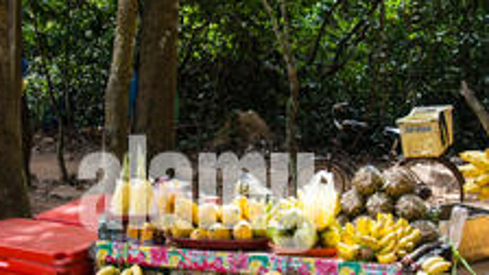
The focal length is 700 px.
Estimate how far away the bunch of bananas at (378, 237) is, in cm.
320.4
